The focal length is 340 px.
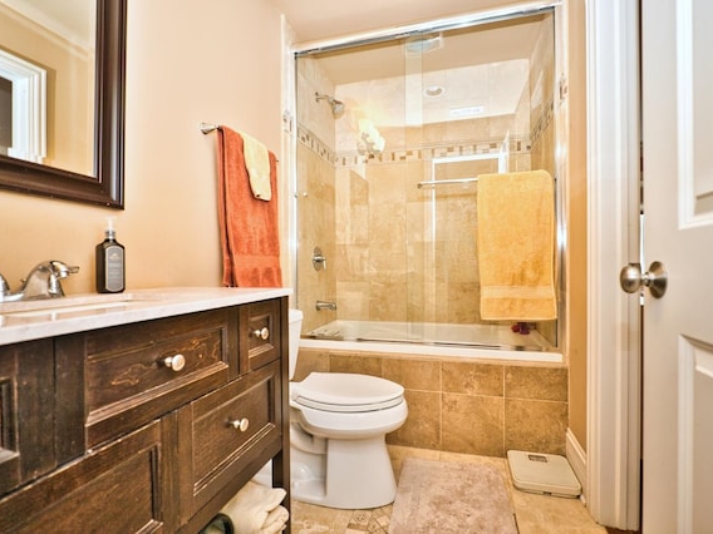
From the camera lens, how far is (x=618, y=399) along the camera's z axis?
1.11 metres

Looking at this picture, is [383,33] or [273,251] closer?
[273,251]

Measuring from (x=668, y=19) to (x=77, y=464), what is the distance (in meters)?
1.20

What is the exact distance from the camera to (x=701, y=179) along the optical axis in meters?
0.52

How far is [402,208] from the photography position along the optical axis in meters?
2.47

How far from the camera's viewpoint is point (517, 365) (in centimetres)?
162

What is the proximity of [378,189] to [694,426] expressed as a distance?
7.28ft

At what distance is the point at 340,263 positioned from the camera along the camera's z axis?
2.58 metres

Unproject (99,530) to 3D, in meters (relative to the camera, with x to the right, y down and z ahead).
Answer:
(-0.37, 0.38, 0.50)

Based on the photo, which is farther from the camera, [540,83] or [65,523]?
[540,83]

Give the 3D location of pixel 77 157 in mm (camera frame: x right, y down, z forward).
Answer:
(-726, -287, 906)

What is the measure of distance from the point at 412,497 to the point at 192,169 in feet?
5.05

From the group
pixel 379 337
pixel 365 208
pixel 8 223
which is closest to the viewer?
pixel 8 223

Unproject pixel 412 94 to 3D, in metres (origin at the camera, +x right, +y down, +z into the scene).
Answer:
(0.40, -1.23, 2.39)

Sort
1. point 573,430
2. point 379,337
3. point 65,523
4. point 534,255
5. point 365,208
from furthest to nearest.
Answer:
1. point 365,208
2. point 379,337
3. point 534,255
4. point 573,430
5. point 65,523

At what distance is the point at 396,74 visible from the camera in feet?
7.79

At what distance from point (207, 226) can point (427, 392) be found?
132cm

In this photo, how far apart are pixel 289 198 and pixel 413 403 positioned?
136cm

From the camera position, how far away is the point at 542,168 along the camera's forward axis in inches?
75.7

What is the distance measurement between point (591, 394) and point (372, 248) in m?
1.65

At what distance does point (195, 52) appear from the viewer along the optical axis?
49.5 inches

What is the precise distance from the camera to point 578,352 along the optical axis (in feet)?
4.71

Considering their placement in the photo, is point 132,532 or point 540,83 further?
point 540,83
